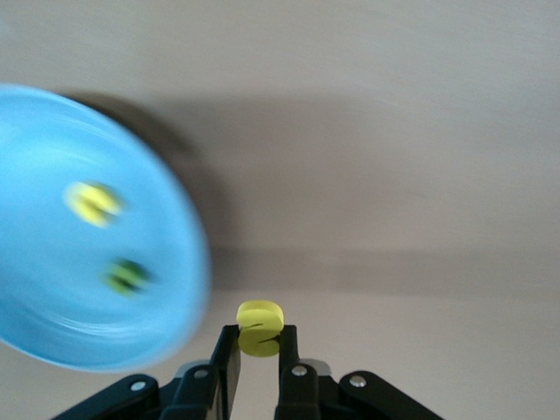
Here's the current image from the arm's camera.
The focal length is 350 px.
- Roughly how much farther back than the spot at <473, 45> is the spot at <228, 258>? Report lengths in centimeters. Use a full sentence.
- The additional distance from the camera to the spot at <228, 258>, beyond the spot at <473, 45>, is 6.0 cm.
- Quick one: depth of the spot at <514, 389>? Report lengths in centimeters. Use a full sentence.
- The z-distance from the camera to the spot at <514, 389> is 24.1 cm.
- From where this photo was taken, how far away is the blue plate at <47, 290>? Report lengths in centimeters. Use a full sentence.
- The distance between the lens and the blue plate at <47, 290> is 25.1 cm.
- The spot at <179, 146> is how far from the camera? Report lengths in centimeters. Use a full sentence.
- From the viewpoint of this photo, the spot at <179, 146> is 20.7 cm away.
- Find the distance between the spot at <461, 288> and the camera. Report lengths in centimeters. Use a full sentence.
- The estimated depth of the spot at <461, 288> from the camera is 21.8 cm.
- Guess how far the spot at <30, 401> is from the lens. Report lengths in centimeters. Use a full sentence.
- The camera's distance to the spot at <30, 401> comes out to 31.0 cm.
